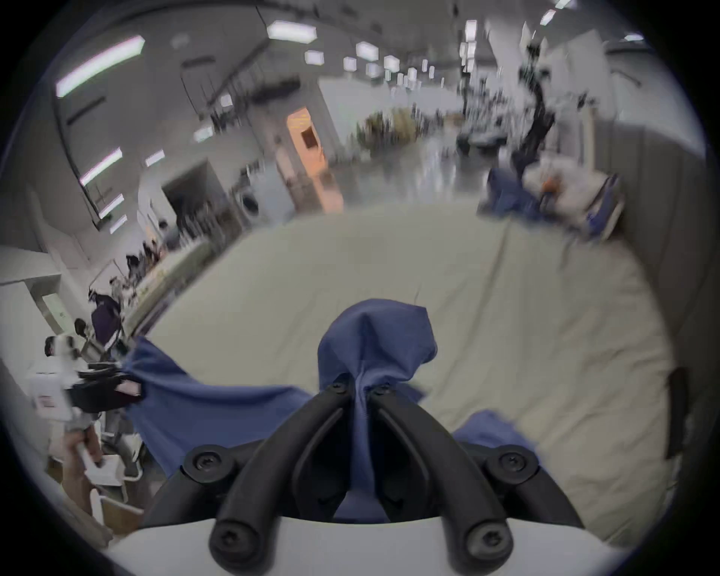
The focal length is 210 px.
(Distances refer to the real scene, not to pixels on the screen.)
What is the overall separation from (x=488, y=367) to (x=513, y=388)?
0.052m

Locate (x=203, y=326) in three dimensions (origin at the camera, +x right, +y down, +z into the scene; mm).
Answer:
(-577, 141, 642)

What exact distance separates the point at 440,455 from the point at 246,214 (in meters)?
3.589

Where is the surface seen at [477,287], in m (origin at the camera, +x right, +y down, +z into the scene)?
(0.233, -0.001, 0.383)

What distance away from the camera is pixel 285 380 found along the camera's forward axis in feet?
1.226

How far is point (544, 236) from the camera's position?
1.340 feet

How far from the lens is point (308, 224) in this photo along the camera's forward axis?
39.72 inches

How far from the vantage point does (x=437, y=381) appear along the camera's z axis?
287 mm

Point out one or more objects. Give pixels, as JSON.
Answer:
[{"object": "fabric", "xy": [374, 334]}]

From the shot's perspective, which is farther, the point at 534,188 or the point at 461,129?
the point at 461,129

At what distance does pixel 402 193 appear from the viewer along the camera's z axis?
2337mm

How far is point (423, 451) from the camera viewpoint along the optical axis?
0.177 ft

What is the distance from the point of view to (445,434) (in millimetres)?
60

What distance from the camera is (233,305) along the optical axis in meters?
0.667

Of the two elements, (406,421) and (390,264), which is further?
(390,264)

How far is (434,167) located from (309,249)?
306.8cm

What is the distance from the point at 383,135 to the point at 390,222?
668.1 centimetres

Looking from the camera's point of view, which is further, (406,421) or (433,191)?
(433,191)
